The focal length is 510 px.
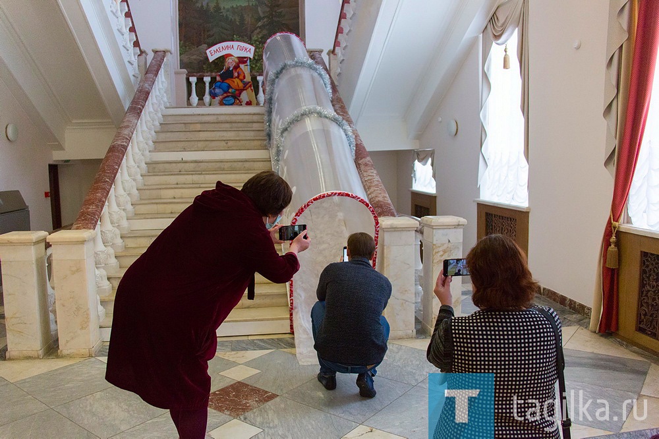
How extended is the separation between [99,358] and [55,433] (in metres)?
1.10

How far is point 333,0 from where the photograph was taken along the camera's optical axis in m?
10.6

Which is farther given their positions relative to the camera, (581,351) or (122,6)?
(122,6)

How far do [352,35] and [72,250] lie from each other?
211 inches

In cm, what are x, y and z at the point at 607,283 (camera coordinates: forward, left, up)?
(404, -221, -51)

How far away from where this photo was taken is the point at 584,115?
4.58m

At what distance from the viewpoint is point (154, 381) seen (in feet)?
6.25

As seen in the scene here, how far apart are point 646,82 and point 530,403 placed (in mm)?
3142

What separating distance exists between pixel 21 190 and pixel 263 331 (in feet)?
16.7

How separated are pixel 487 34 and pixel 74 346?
5720 mm

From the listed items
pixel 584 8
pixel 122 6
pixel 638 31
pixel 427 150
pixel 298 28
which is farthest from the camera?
pixel 298 28

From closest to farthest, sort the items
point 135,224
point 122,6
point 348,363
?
point 348,363, point 135,224, point 122,6

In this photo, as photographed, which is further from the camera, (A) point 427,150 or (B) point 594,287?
(A) point 427,150

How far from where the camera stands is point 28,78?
681 cm

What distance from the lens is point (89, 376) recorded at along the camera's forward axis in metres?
3.48

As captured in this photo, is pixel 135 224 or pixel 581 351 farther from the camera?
pixel 135 224

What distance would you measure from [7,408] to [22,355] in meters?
0.86

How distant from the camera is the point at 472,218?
714 centimetres

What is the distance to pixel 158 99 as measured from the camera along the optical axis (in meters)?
7.57

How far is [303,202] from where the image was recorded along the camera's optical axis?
4289 millimetres

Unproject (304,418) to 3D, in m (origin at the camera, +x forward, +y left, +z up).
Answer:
(2.83, 0.14, -1.10)

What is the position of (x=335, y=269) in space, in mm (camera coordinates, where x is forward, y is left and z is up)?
(2855, -31, -283)

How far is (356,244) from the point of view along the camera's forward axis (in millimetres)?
2910
